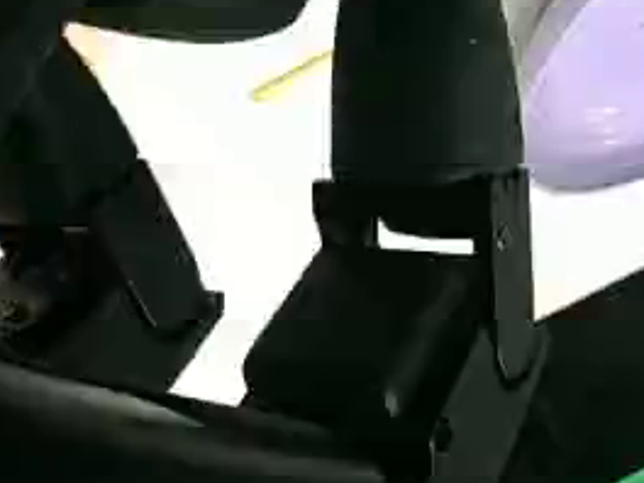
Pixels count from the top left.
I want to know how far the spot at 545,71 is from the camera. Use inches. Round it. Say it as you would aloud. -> Thirteen inches.
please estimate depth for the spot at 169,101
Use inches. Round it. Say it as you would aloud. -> Eleven inches.
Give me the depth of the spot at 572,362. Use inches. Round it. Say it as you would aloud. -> Thirty-nine inches.
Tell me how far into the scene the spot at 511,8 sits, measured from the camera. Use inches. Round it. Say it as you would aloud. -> Twelve inches.
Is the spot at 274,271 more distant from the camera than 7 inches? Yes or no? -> Yes.
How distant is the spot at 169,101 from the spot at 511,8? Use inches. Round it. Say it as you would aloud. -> Five inches.
